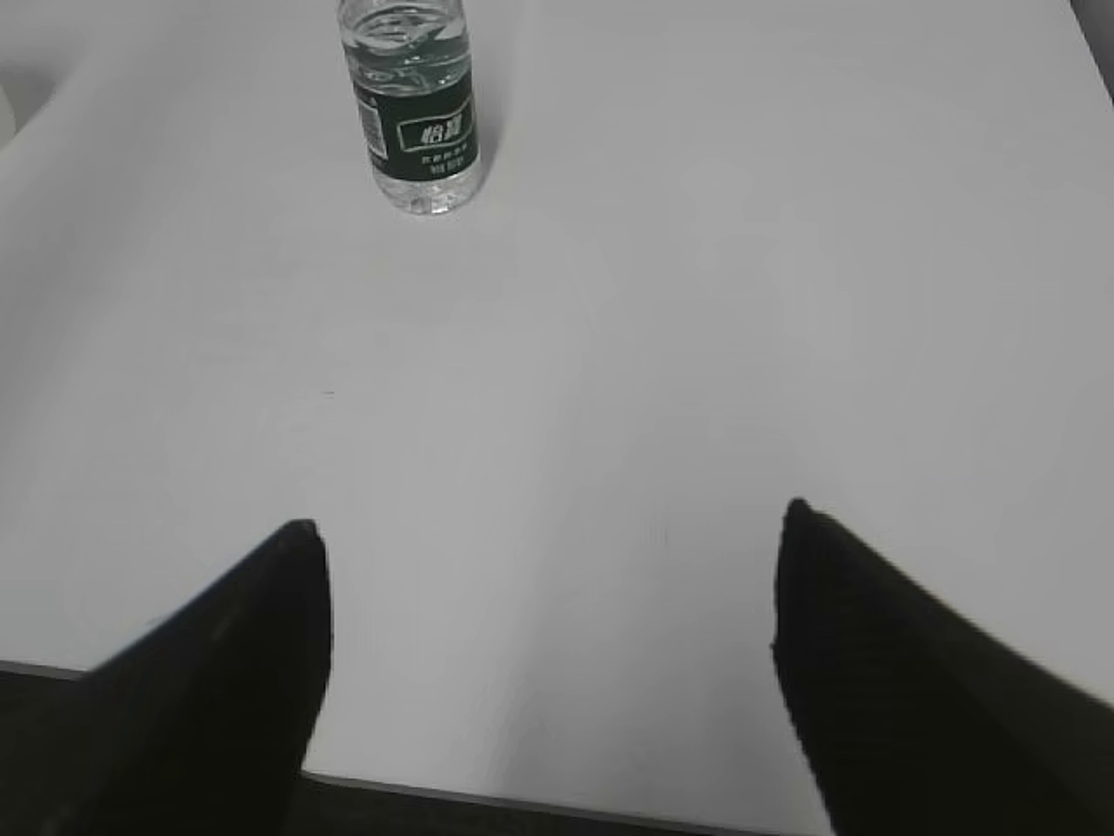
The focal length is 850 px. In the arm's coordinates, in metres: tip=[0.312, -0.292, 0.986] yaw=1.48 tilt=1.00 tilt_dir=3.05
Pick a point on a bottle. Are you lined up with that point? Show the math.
Bottle: pixel (413, 103)
Spot straight below the gripper: (544, 797)
Offset right in the image ≈ -0.061 m
Offset up in the image ≈ 0.300 m
Image right, in the arm's axes = (cos(yaw), sin(yaw)) = (cos(1.48), sin(1.48)) = (0.091, 0.996)
Image up, in the arm's axes = (-sin(yaw), cos(yaw)) = (-0.996, 0.091)
Move = offset right × image right + offset up × image up = -0.061 × (0.091, 0.996) + 0.300 × (-0.996, 0.091) = (-0.304, -0.033) m
New position = tip + move = (0.312, -0.292) + (-0.304, -0.033) = (0.008, -0.325) m
Distance to move = √((-0.304)² + (-0.033)²) = 0.306 m
Lined up (within 0.02 m)? 0.306 ≥ 0.02, so no
